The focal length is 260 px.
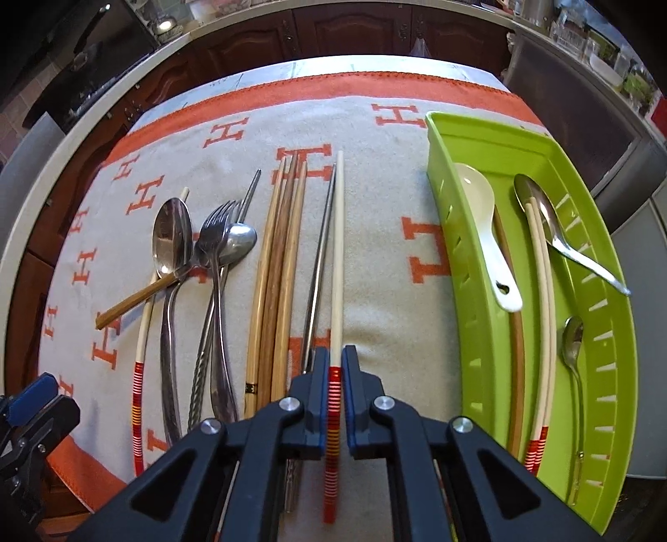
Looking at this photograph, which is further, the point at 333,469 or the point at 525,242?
the point at 525,242

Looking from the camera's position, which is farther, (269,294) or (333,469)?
(269,294)

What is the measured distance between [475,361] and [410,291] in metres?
0.053

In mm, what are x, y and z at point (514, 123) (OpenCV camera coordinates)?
(203, -185, 187)

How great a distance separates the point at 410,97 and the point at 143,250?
0.984 ft

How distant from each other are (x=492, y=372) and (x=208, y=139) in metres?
0.301

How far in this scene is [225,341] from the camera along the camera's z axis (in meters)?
0.137

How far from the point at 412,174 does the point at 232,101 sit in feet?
0.828

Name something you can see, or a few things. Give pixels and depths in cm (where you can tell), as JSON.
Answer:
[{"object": "metal chopstick", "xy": [318, 259], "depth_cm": 14.7}, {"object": "white ceramic spoon", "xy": [485, 233], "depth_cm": 12.3}, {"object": "small metal spoon", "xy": [573, 346]}, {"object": "large spoon", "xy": [171, 242], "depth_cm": 14.7}, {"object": "wood-handled utensil", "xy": [133, 302], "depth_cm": 14.0}, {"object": "larger metal spoon", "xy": [550, 229], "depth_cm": 12.8}]

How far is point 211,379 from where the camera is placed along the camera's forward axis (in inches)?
5.01

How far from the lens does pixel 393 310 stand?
13.4 cm

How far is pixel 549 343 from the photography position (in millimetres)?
103

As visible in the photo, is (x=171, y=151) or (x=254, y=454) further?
(x=171, y=151)

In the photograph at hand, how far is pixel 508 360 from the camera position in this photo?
0.374 ft

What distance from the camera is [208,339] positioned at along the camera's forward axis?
136 millimetres

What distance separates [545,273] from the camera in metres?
0.114

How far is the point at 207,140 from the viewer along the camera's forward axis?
0.213 meters

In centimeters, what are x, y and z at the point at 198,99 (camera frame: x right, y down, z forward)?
(-21.2, -29.2, 27.4)
